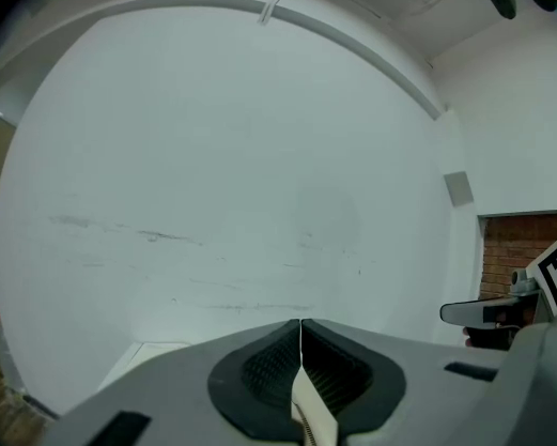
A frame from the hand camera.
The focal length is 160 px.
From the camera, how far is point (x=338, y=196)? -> 48.3 centimetres
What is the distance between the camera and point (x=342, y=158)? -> 50.5 centimetres
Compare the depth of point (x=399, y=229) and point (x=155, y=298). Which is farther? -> Point (x=399, y=229)
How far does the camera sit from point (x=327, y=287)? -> 44.1 centimetres
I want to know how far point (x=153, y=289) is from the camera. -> 33.4 centimetres
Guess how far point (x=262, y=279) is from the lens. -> 40.0 centimetres
